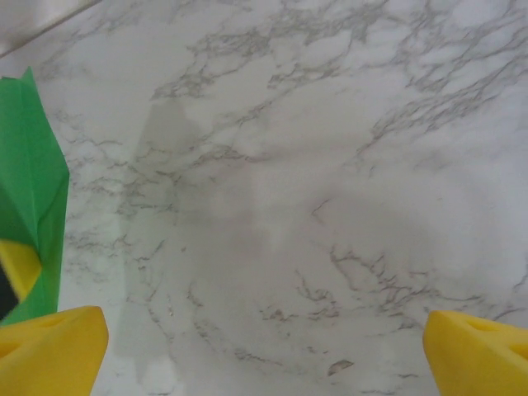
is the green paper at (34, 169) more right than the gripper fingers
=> Nope
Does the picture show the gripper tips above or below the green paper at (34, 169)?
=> The gripper tips appear below the green paper at (34, 169) in the picture.
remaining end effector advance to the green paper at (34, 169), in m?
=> 0.114 metres ahead.
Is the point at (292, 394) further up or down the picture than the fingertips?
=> The point at (292, 394) is further down in the picture.
